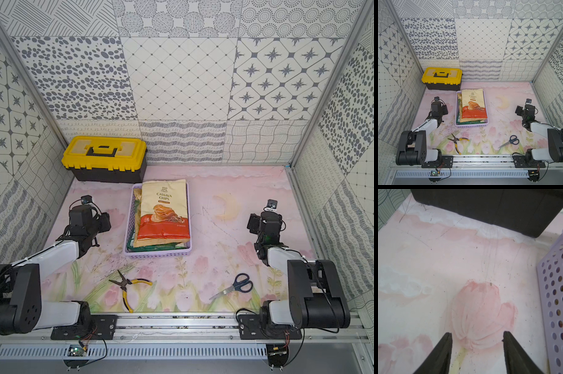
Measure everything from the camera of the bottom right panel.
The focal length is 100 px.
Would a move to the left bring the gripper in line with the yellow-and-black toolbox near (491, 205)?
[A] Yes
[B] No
[B]
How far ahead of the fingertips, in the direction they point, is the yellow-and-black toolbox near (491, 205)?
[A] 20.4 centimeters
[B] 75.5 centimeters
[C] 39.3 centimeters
[A]
